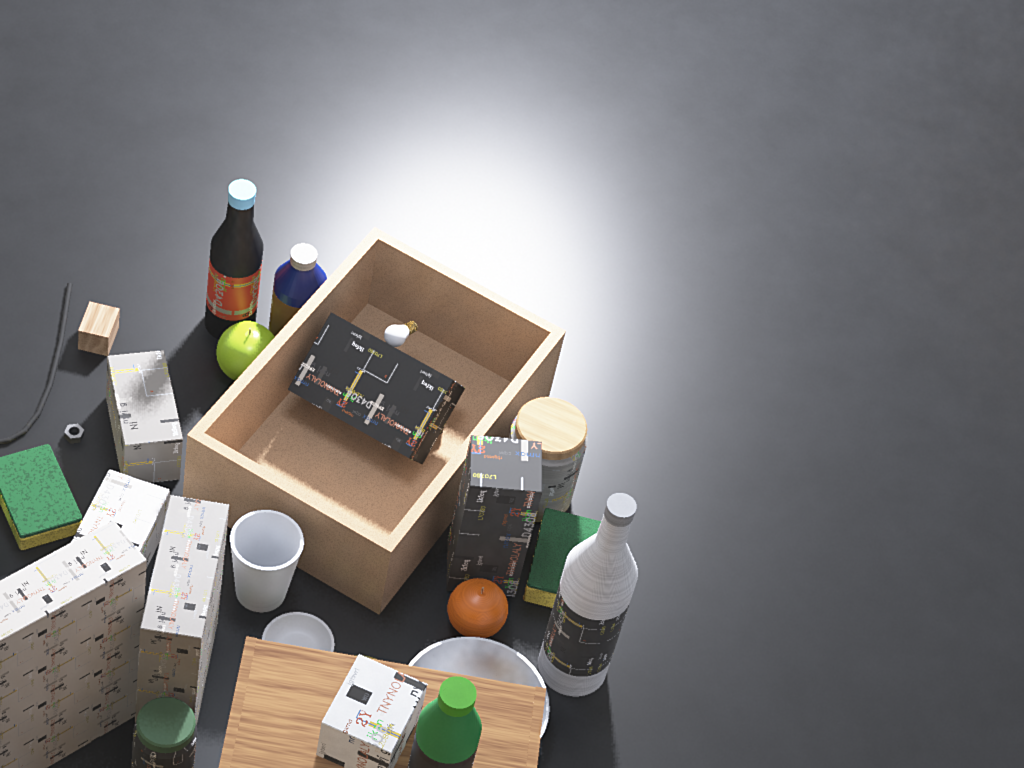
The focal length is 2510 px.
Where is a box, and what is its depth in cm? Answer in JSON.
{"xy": [144, 416], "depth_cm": 276.4}
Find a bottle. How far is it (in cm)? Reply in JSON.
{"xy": [591, 605], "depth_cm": 257.4}
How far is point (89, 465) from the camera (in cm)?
280.4
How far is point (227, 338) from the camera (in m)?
2.872
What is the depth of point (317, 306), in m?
2.841
